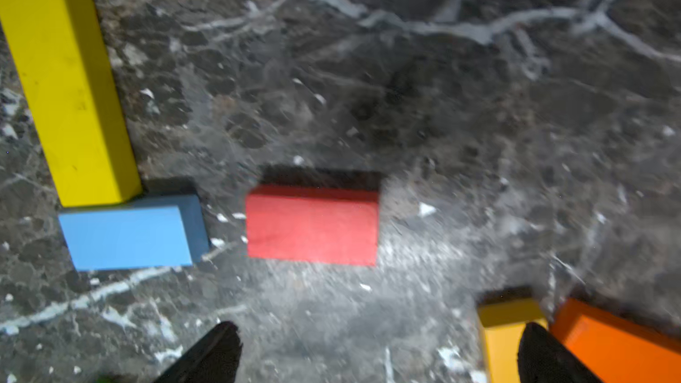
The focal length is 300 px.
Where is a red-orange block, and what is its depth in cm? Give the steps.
Location: (313, 224)
Opposite edges: (245, 221), (378, 229)
Size in pixels = √((378 - 245)² + (229 - 221)²) = 133 px
Actual size ≈ 6.0 cm
Distance from the camera = focal length × actual size / size in pixels = 300 × 6.0 / 133 = 13.5 cm
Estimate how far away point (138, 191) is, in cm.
14.8
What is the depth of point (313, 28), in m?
0.13
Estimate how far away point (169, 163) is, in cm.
14.8
